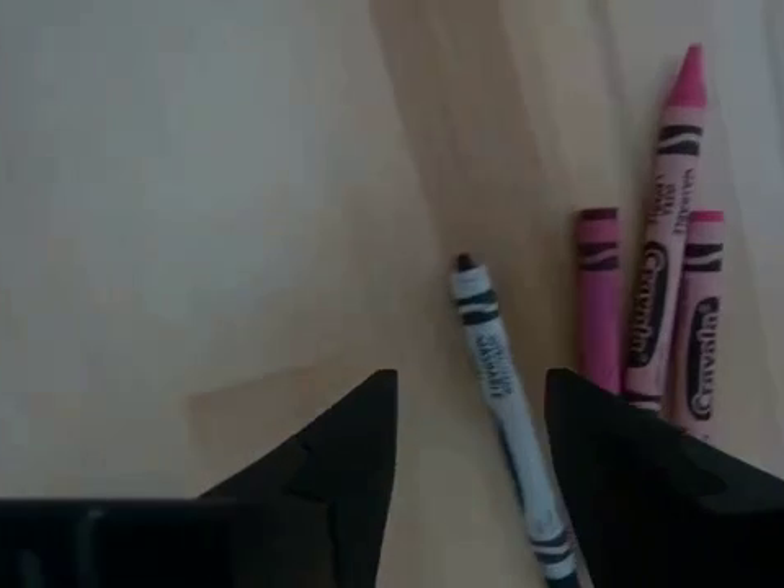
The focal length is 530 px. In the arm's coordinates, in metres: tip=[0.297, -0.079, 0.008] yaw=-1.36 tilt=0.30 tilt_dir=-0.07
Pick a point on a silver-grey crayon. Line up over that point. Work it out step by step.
Silver-grey crayon: pixel (502, 384)
Where the gripper would land: (466, 372)
Offset right in the image ≈ 0.008 m
Offset up in the image ≈ -0.003 m
Image right, in the arm's axes = (cos(yaw), sin(yaw)) = (cos(-1.36), sin(-1.36)) = (0.209, -0.978)
Image up, in the arm's axes = (-sin(yaw), cos(yaw)) = (0.978, 0.209)
Move = offset right × image right + offset up × image up = 0.008 × (0.209, -0.978) + (-0.003) × (0.978, 0.209) = (-0.001, -0.008) m
New position = tip + move = (0.297, -0.079) + (-0.001, -0.008) = (0.296, -0.087) m
Distance to move = √((-0.001)² + (-0.008)²) = 0.008 m
Already lined up (within 0.02 m)? 0.008 < 0.02, so yes
